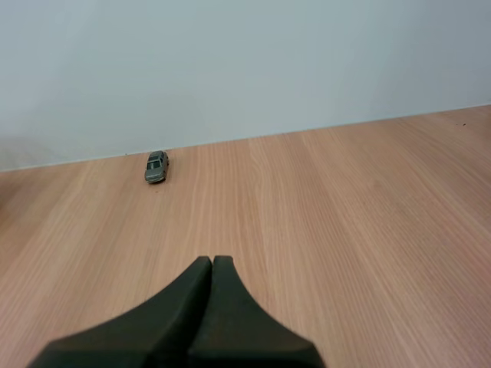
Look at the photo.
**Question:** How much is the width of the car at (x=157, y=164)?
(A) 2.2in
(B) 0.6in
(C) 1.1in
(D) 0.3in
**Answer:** C

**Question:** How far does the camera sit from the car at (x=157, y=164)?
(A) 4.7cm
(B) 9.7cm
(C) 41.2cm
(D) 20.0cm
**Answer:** C

